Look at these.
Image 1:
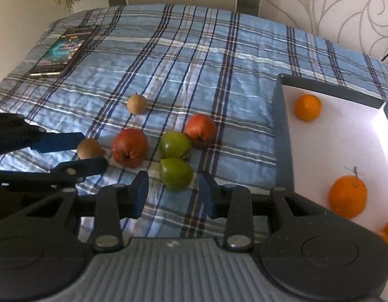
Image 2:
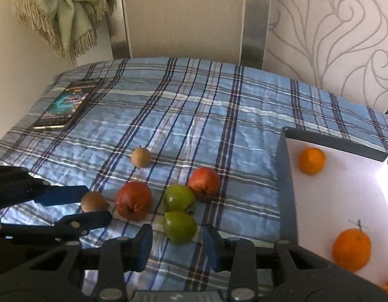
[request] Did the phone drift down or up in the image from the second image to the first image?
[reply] up
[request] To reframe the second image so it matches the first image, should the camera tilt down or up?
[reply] down
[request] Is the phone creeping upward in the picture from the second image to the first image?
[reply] yes
